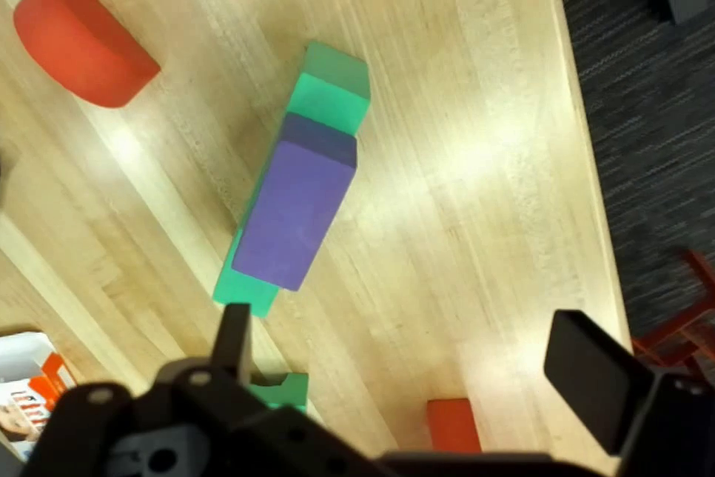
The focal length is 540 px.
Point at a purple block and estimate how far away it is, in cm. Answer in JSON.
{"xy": [306, 180], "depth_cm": 24.7}
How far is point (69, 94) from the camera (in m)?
0.354
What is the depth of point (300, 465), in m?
0.082
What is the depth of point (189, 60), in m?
0.335
